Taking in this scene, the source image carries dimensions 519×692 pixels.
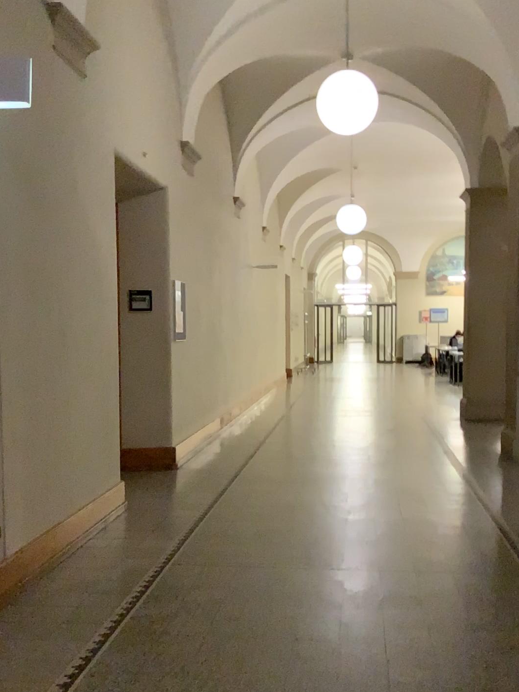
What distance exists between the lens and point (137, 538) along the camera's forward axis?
193 inches

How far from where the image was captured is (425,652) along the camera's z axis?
3.22 metres

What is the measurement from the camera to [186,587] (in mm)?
4038

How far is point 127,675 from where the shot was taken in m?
3.04

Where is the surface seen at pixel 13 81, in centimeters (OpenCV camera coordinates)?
(-105, -112, 337)

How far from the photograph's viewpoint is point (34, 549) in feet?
14.1

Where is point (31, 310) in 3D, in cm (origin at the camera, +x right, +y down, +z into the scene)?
(-128, -20, 440)

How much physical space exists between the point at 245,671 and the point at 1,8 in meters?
3.41

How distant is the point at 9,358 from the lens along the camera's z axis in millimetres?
4022

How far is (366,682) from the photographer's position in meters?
2.95

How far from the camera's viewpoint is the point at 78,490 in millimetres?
4967

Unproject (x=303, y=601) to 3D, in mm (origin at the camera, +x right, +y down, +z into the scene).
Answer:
(219, 1261, 3822)

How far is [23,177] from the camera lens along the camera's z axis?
431cm
